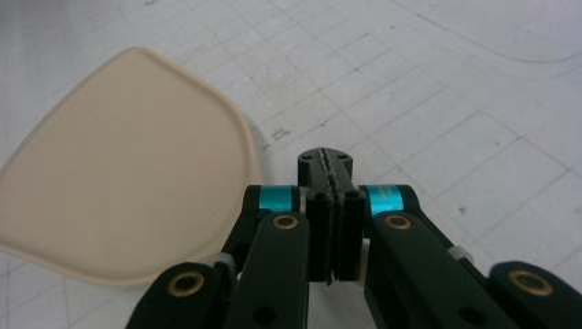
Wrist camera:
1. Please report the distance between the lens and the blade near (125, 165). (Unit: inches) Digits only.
6
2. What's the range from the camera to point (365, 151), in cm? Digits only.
13
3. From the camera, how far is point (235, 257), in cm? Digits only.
7
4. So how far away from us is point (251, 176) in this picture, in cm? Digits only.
12
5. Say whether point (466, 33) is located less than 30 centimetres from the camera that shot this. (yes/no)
Yes.
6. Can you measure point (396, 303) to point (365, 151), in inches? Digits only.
3
